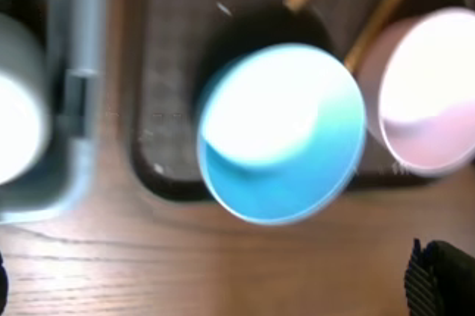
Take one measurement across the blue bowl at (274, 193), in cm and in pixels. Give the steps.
True span ≈ 12.1 cm
Opposite edges: (281, 44), (281, 224)
Apparent span = 224 - 44 = 180 px
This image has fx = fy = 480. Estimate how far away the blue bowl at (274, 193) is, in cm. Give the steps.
Distance from the camera = focal length * true span / apparent span = 480 * 12.1 / 180 = 32.3 cm
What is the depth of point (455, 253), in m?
0.08
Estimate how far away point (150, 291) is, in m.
0.36
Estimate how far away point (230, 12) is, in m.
0.33
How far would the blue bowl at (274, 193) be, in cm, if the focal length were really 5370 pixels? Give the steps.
Distance from the camera = focal length * true span / apparent span = 5370 * 12.1 / 180 = 361.0 cm
